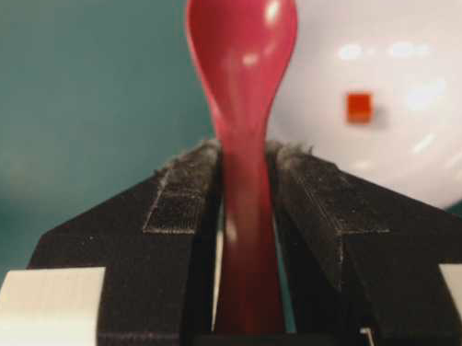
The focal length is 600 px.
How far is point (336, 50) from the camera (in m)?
0.363
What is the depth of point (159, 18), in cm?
42.6
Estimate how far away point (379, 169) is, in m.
0.335
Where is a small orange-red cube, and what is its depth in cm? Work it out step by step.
Location: (358, 101)
Edges: (359, 92), (359, 122)
Size in the image = 122 - 92 = 30 px
Real size: about 1.7 cm
Distance from the camera = focal length * real size / size in the image = 600 * 1.7 / 30 = 34.0 cm
